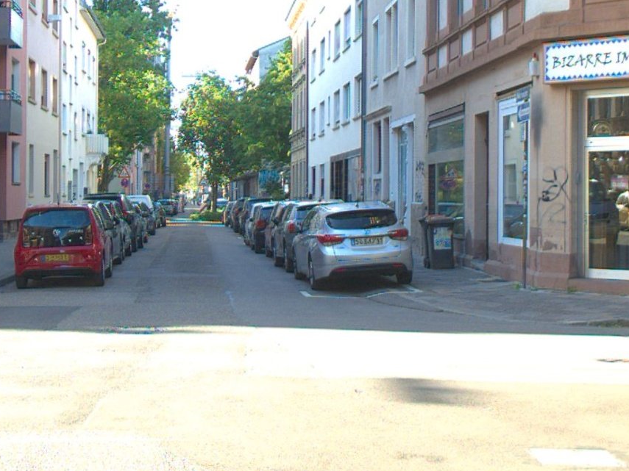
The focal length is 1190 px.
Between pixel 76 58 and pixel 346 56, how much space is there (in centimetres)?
1926

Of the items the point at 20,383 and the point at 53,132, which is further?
the point at 53,132

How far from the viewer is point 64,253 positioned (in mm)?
21064

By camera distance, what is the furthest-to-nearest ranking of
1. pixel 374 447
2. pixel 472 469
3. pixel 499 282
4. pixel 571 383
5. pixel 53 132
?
pixel 53 132 > pixel 499 282 > pixel 571 383 > pixel 374 447 > pixel 472 469

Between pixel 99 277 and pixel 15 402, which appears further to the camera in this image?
pixel 99 277

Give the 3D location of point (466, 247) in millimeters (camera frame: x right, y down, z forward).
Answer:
(3253, 246, 25802)

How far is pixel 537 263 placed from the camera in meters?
20.3

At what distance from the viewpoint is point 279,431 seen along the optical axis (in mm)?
7768

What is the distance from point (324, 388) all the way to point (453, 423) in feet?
5.38

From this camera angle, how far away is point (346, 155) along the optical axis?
151 ft

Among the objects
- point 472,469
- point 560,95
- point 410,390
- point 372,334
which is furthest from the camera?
point 560,95

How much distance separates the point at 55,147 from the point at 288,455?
4510 centimetres

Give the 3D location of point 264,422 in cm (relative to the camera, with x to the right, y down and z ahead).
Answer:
(-34, 121, 807)

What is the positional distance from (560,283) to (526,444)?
1228cm

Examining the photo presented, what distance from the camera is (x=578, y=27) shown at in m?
19.3

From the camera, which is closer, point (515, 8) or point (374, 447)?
point (374, 447)

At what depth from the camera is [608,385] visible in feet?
33.1

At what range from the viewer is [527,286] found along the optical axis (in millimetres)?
20153

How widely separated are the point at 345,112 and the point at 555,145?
27213mm

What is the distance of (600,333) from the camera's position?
46.7ft

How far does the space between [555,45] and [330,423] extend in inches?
501

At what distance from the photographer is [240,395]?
30.1 feet

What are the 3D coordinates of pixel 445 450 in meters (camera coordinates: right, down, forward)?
(0.79, 1.26, 7.38)
